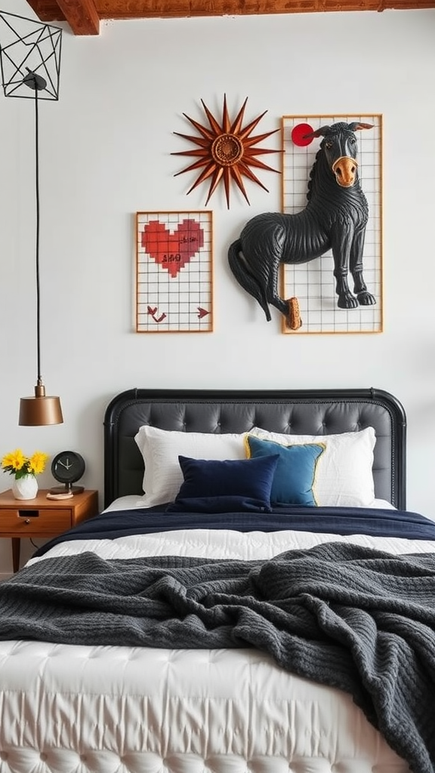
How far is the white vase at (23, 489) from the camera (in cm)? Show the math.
Edges: (12, 487), (38, 487)
Actual size ≈ 13.2 cm
Size in the image = 38 − 12 = 26 px
Focal length ≈ 680 px
Distance from the camera = focal length × actual size / size in the image = 680 × 13.2 / 26 = 345.2 cm
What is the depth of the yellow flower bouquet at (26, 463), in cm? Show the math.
Edges: (0, 462), (46, 467)
Actual size ≈ 23.2 cm
Size in the image = √((46 − 0)² + (467 − 462)²) = 46 px
Distance from the camera = focal length × actual size / size in the image = 680 × 23.2 / 46 = 343.0 cm
